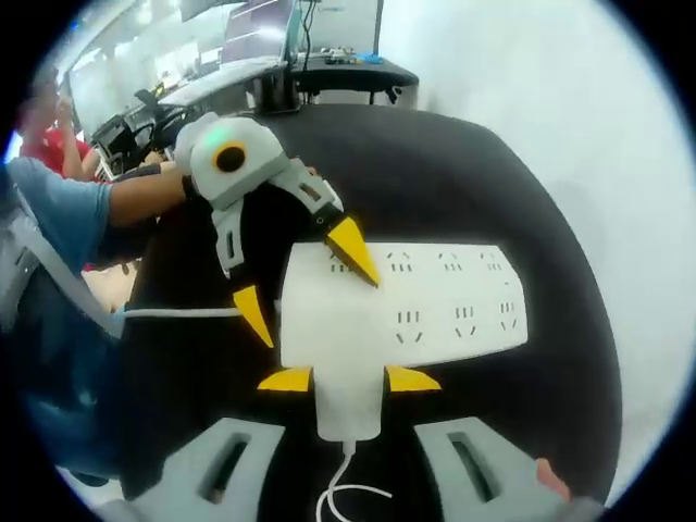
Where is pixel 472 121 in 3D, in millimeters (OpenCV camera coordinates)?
(403, -462, 567)

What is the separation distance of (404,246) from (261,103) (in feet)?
1.704

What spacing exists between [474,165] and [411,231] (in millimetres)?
228

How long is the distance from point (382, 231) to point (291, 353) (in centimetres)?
15.1

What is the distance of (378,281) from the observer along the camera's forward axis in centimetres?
15.5

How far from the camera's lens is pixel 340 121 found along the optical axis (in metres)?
0.392

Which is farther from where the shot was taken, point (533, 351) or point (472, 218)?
point (472, 218)

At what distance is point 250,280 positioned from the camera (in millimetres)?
161

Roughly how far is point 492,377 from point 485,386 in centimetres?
1.1

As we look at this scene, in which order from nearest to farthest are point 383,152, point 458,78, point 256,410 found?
point 256,410, point 383,152, point 458,78

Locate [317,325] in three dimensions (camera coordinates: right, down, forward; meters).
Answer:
(-0.021, 0.042, 0.147)

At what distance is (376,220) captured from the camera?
243 millimetres

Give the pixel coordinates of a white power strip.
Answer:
(457, 305)

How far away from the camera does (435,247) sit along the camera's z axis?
0.625ft

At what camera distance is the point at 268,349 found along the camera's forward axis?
0.164 metres

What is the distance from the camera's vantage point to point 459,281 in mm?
166

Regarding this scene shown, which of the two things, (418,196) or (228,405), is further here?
(418,196)

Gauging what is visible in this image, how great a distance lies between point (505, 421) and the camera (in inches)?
5.09

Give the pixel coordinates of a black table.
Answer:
[545,359]
